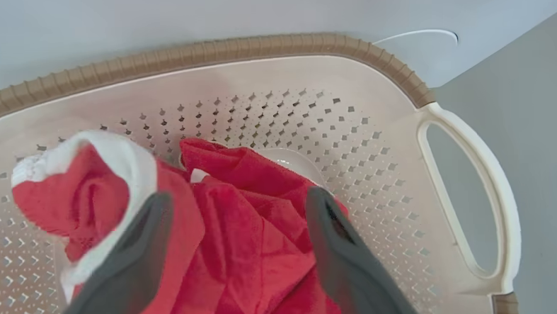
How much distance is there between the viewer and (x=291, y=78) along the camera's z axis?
0.210 meters

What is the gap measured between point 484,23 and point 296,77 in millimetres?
140

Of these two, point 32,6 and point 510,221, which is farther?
point 510,221

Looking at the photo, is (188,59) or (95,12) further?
(188,59)

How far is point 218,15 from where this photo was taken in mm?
149

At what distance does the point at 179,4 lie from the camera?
0.439ft

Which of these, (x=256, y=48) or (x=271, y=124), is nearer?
(x=256, y=48)

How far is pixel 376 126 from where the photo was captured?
224 millimetres

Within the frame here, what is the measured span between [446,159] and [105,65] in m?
0.324

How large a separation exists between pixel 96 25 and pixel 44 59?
3.4 cm

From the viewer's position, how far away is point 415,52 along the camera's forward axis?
0.258 metres

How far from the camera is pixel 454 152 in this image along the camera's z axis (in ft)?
1.190

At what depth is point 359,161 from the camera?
24.6cm

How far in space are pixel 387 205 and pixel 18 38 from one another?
0.730 feet

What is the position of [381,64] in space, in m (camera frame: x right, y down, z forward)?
(0.058, -0.052, 0.198)

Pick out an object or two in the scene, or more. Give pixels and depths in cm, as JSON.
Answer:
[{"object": "cream basket", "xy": [251, 49], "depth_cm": 18.2}, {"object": "red clothes", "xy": [237, 295], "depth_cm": 16.3}]

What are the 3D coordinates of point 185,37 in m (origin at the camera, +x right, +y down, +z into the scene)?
(-0.044, -0.056, 0.158)

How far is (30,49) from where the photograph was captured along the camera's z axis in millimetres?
132
